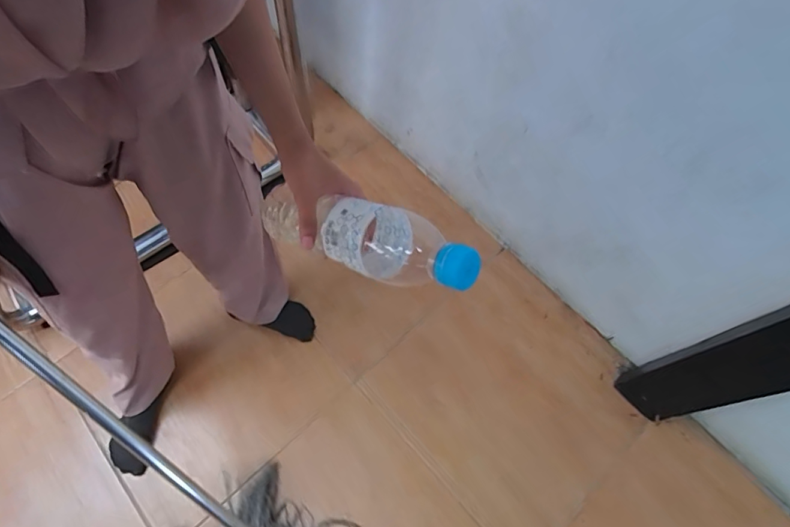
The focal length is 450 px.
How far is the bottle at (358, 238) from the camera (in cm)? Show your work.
Edges: (263, 216), (481, 265)
Physical size ≈ 19.4 cm
Size in pixels = √((481 - 263)² + (265 - 216)²) = 223 px
Depth = focal length · physical size / size in pixels = 450 · 19.4 / 223 = 39.1 cm
